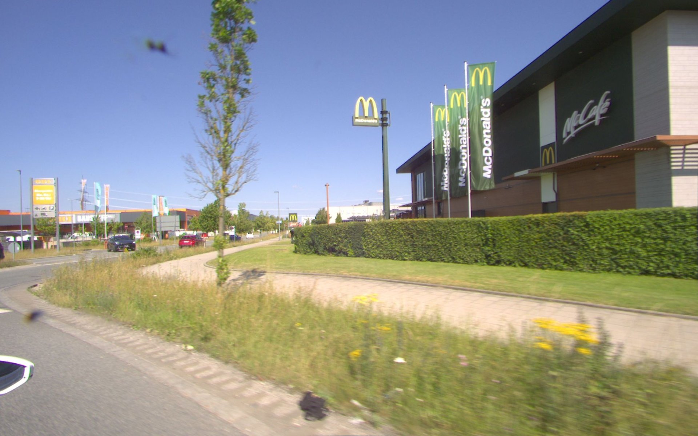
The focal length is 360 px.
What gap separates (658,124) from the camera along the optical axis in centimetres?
1352

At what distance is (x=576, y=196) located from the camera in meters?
18.0

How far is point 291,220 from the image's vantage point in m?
63.7

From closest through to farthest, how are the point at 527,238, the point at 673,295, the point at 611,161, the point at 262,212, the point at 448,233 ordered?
the point at 673,295, the point at 527,238, the point at 448,233, the point at 611,161, the point at 262,212

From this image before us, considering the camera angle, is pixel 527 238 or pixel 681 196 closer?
pixel 527 238

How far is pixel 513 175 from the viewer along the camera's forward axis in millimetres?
20724

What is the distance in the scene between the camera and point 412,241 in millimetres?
14071

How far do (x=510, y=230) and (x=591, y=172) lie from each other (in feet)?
28.8

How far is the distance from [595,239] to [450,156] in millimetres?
14227

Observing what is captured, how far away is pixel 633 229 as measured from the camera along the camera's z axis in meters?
9.14

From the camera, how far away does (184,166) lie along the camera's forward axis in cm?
613

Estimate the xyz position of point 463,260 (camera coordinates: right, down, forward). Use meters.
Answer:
(4.03, 1.23, 12.64)

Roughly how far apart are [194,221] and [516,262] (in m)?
78.3

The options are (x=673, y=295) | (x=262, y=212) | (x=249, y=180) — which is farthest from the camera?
(x=262, y=212)

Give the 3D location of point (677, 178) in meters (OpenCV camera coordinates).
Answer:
(11.93, -1.59, 12.96)

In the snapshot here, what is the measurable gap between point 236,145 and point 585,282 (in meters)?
8.57

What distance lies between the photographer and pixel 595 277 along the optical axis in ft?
29.9

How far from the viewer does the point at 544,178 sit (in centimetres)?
2047

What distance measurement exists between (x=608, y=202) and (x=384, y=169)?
39.2 metres

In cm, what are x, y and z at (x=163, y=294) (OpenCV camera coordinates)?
(-382, 138, 734)

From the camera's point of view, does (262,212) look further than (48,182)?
Yes

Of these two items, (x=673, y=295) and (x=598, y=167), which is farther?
(x=598, y=167)

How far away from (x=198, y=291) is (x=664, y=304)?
8880 millimetres
